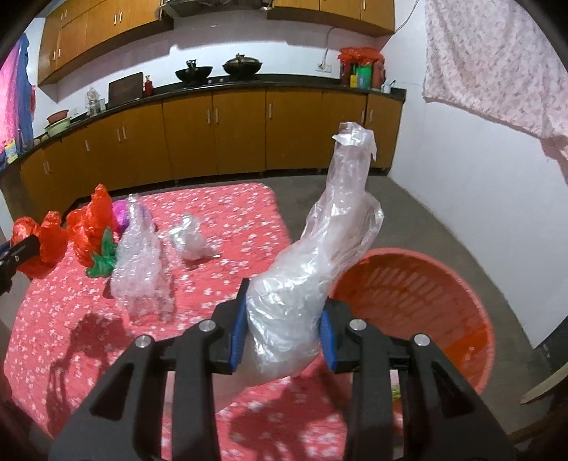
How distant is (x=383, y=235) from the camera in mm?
1164

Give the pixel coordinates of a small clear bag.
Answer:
[190, 241]

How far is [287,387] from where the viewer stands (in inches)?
6.50

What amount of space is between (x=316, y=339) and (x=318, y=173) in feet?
5.941

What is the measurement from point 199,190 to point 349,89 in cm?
148.3

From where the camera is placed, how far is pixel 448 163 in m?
1.118

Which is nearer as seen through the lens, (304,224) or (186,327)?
(186,327)

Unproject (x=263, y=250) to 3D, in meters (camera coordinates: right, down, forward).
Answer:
(-0.028, 0.028, 0.318)

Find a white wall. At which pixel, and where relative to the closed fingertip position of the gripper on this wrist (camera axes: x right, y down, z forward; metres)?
(461, 198), offset (1.168, -0.251, 0.928)

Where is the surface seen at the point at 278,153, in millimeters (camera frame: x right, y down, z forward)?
(-29, -597, 1599)

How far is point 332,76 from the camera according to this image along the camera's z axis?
169.7cm

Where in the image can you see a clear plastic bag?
[312,269]

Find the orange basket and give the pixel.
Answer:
(472, 305)

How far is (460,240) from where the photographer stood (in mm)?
1089

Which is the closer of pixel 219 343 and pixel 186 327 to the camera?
pixel 219 343

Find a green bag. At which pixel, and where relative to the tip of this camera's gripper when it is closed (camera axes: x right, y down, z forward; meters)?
(103, 259), offset (-0.249, 0.001, 0.095)

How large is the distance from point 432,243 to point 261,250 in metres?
1.227

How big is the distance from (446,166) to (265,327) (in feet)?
5.335

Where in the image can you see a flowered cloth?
(497, 64)

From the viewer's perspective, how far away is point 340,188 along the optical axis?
0.323 feet

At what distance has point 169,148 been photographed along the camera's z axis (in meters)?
1.396

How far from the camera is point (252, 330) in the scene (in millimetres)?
89

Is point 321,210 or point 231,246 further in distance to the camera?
point 231,246
